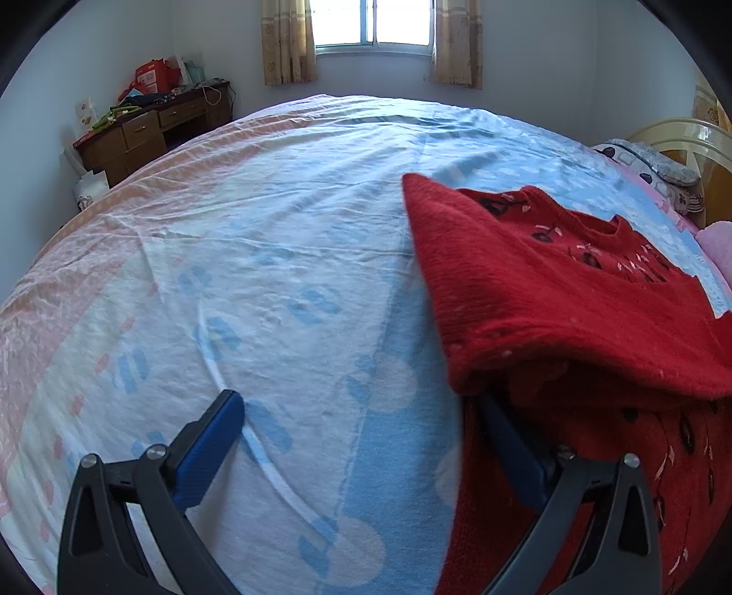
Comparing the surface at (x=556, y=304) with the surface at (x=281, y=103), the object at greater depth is the surface at (x=281, y=103).
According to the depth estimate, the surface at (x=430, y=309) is 14.0 cm from the camera.
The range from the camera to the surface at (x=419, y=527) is 7.3 cm.
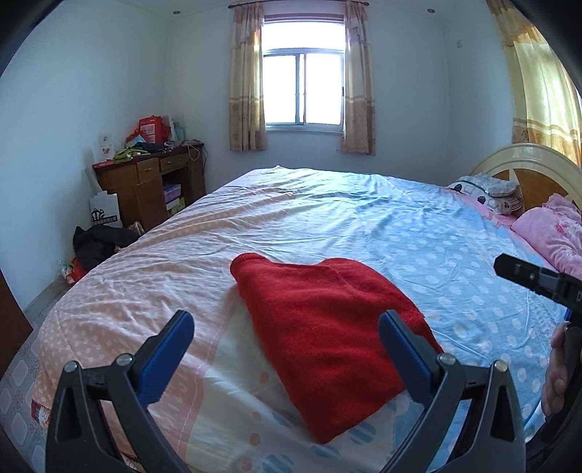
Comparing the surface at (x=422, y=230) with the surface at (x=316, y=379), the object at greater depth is the surface at (x=422, y=230).
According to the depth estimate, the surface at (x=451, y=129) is 162.1 cm from the camera.
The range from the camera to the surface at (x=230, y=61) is 172.7 cm.
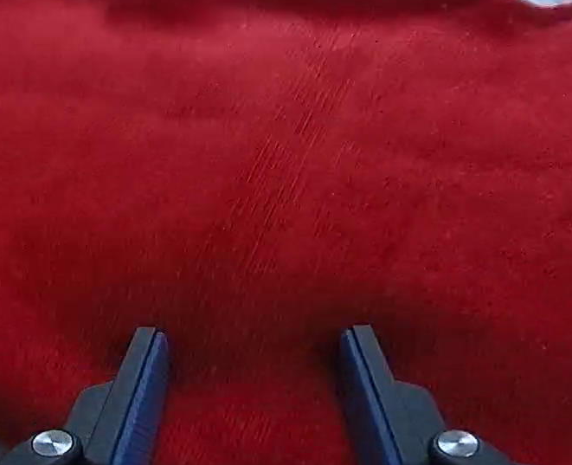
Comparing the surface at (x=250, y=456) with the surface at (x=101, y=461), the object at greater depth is the surface at (x=250, y=456).
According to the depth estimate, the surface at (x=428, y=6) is 21.1 cm from the camera.
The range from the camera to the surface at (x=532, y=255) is 12.4 cm.
